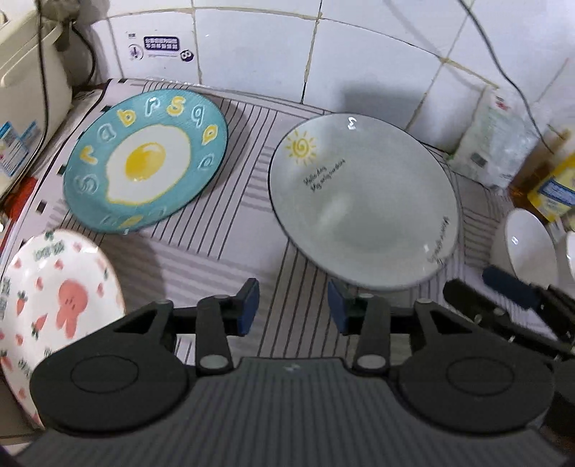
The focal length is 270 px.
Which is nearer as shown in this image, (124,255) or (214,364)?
(214,364)

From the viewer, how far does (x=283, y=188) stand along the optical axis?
247 mm

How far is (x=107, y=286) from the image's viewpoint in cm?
18.7

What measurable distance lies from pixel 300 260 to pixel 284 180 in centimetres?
7.5

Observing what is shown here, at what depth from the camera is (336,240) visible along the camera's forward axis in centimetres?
25.0

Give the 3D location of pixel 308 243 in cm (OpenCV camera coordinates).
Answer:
(1.5, 1.8, 22.2)

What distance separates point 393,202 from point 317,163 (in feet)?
0.304

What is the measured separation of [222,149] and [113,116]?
0.171 meters

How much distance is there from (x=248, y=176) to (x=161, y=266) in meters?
0.125

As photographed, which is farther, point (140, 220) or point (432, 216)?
point (432, 216)

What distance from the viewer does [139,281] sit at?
21.2 cm

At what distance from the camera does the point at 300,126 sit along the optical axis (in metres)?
0.268

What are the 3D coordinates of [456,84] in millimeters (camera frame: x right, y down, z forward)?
(201, -165, 248)

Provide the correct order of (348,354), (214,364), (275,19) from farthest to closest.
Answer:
(275,19) → (348,354) → (214,364)

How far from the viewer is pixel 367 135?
0.284 meters

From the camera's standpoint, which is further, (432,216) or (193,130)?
(193,130)

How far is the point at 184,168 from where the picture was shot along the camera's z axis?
0.264 metres

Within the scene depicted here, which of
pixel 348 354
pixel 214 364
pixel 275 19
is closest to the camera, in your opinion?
pixel 214 364

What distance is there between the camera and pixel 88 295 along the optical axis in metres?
0.193

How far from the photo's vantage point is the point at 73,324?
0.585 feet

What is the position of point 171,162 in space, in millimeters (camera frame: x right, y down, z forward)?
(-128, -64, 266)

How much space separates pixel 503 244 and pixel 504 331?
0.522 ft

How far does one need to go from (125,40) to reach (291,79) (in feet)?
0.853
